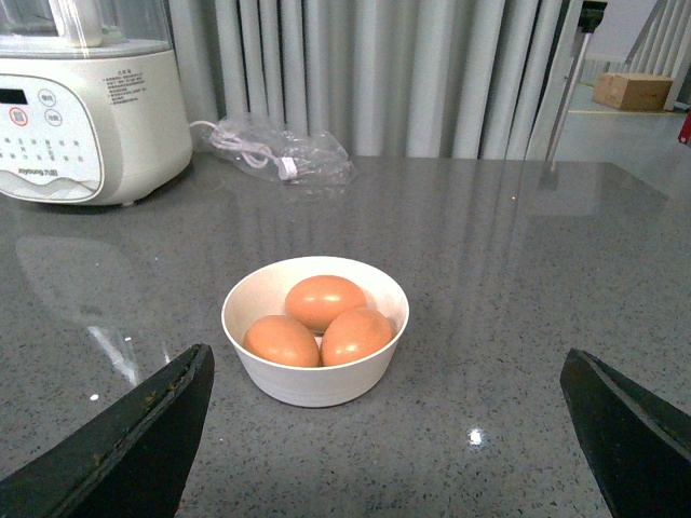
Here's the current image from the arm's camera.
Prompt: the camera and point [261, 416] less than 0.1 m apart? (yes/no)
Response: No

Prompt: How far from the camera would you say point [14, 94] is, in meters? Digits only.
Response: 0.416

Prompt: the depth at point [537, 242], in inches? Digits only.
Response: 18.0

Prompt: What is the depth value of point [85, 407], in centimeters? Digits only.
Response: 26.0

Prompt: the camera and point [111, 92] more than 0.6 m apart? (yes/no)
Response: No

